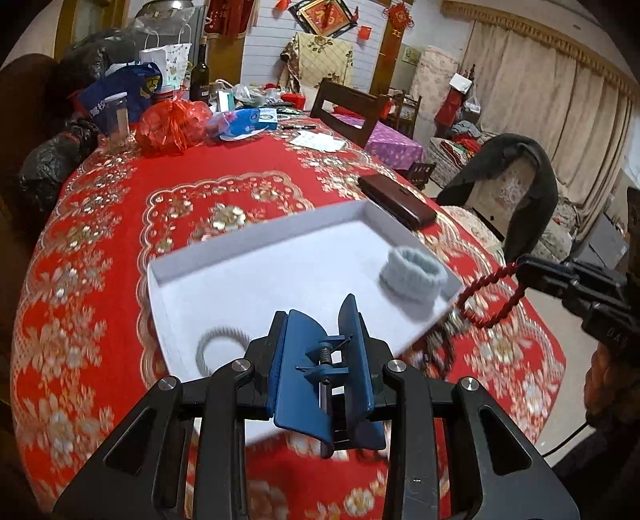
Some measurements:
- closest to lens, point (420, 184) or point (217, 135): point (217, 135)
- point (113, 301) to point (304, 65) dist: 290.7 centimetres
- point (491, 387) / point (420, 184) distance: 177.8 centimetres
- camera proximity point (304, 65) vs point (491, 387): point (491, 387)
